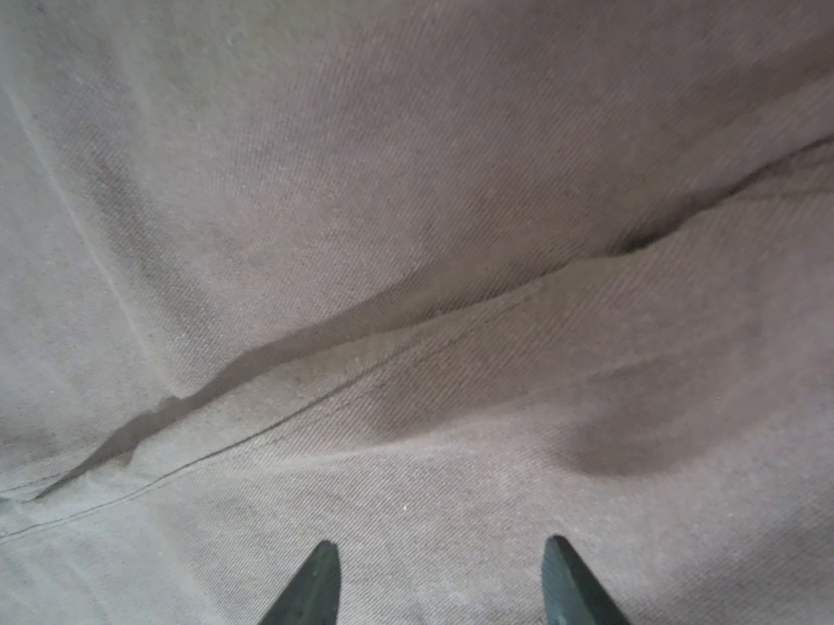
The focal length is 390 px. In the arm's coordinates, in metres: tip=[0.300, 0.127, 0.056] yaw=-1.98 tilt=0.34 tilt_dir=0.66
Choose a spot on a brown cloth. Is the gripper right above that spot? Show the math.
Brown cloth: at (424, 278)
Spot straight below the gripper: (471, 456)
Gap right in the image ≈ -0.016 m
Gap up in the image ≈ 0.057 m
Image right, in the arm's axes = (cos(yaw), sin(yaw)) = (cos(-1.98), sin(-1.98)) = (-0.398, -0.917)
Image up, in the arm's axes = (-sin(yaw), cos(yaw)) = (0.917, -0.398)
Move = gap right × image right + gap up × image up = -0.016 × (-0.398, -0.917) + 0.057 × (0.917, -0.398) = (0.059, -0.008) m
New position = tip + move = (0.300, 0.127) + (0.059, -0.008) = (0.359, 0.119) m
Length of the move = √(0.059² + (-0.008)²) = 0.060 m
Lined up (within 0.02 m)? 0.060 ≥ 0.02, so no
